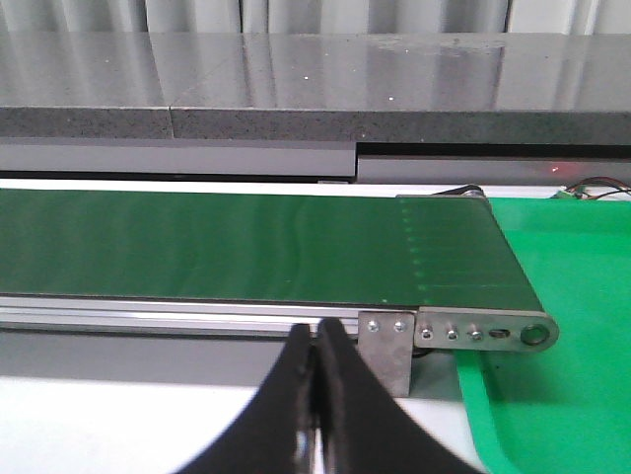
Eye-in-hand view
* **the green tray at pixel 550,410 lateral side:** right
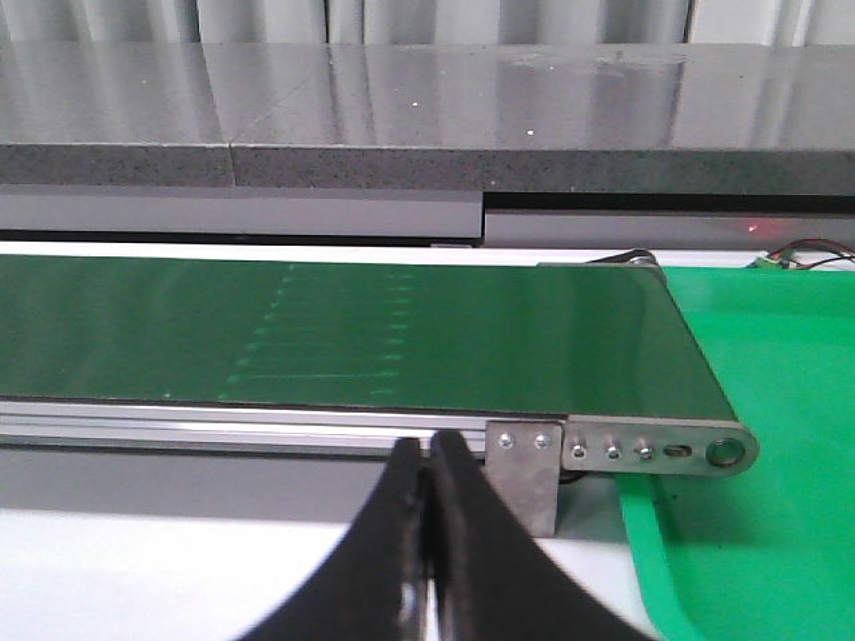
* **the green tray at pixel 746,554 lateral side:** right
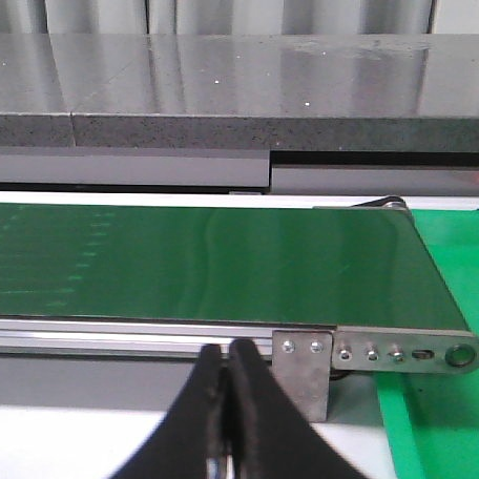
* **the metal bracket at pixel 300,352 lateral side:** right
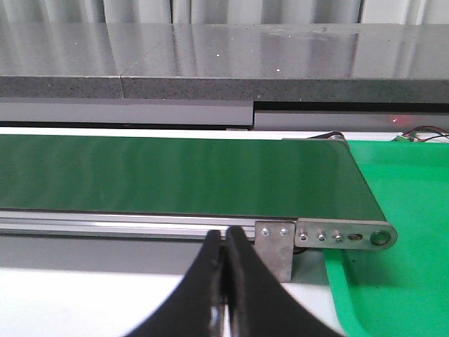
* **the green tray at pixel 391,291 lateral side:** right
